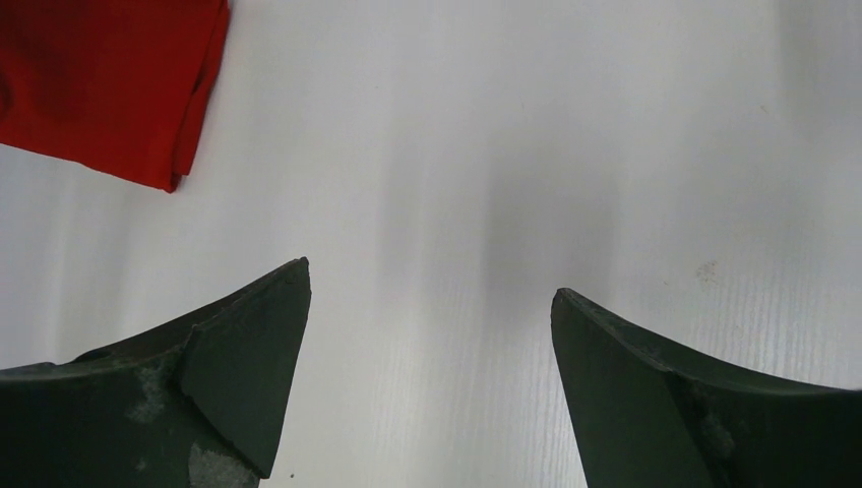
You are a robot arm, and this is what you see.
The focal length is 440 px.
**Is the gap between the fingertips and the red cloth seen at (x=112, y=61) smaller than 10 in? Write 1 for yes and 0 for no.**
0

